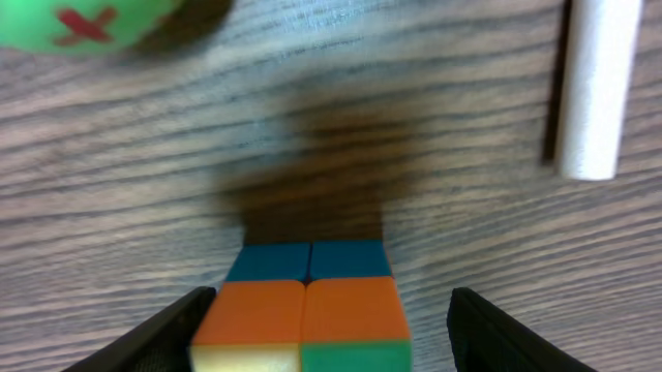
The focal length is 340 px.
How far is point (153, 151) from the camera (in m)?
0.112
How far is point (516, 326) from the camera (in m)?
0.069
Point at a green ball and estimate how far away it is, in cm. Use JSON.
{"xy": [74, 27], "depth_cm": 6.2}
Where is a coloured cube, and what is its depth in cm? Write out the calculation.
Location: (353, 258)
Edge pixels: (311, 261), (386, 257)
Size in pixels = √((386 - 311)² + (261 - 257)²) = 75 px
Physical size ≈ 2.3 cm
Distance = focal length × physical size / size in pixels = 340 × 2.3 / 75 = 10.4 cm
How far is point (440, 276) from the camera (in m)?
0.125
